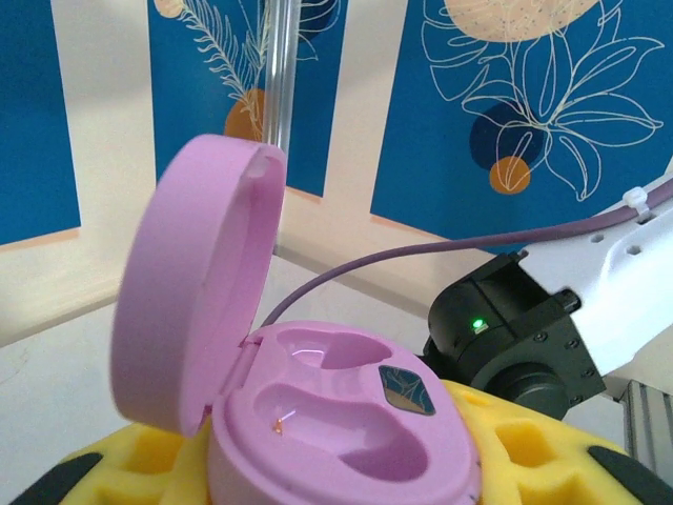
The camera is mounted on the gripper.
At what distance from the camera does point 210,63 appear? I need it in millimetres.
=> I'd estimate 680 mm.
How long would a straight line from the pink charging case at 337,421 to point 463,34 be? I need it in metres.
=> 0.698 m or so.
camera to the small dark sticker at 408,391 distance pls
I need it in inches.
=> Its depth is about 2.8 in.
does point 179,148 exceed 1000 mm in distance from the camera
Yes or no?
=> no
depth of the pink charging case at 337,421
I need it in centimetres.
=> Maybe 6.4 cm.
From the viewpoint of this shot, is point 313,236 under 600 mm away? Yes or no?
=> no
